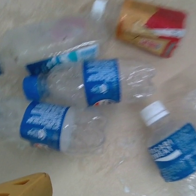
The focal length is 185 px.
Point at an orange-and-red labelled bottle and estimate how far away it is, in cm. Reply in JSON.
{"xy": [151, 28], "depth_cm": 24.2}
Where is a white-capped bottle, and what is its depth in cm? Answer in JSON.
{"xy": [184, 151], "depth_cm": 19.4}
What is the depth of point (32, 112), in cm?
19.0
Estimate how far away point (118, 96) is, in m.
0.221
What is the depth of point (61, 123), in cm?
19.0
